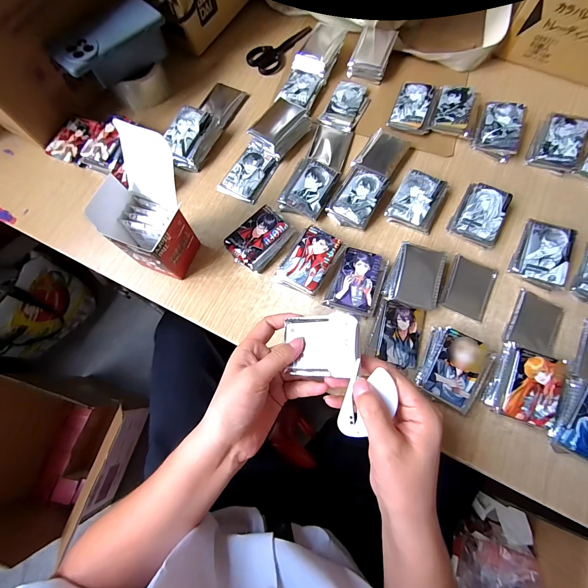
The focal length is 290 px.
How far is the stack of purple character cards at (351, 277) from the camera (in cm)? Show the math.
Opposite edges: (364, 250), (346, 312)
Real size ≈ 9.3 cm
Apparent size = sqrt((364 - 346)^2 + (312 - 250)^2) = 65 px
Distance = focal length * real size / apparent size = 290 * 9.3 / 65 = 41.5 cm
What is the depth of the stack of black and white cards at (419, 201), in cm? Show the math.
Opposite edges: (429, 175), (404, 226)
Real size ≈ 8.9 cm
Apparent size = sqrt((429 - 404)^2 + (226 - 175)^2) = 57 px
Distance = focal length * real size / apparent size = 290 * 8.9 / 57 = 45.3 cm
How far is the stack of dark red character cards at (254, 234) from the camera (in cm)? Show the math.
Opposite edges: (235, 261), (280, 216)
Real size ≈ 9.5 cm
Apparent size = sqrt((280 - 235)^2 + (261 - 216)^2) = 64 px
Distance = focal length * real size / apparent size = 290 * 9.5 / 64 = 43.0 cm
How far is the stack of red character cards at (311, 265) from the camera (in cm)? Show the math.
Opposite edges: (323, 230), (290, 288)
Real size ≈ 9.6 cm
Apparent size = sqrt((323 - 290)^2 + (288 - 230)^2) = 67 px
Distance = focal length * real size / apparent size = 290 * 9.6 / 67 = 41.6 cm
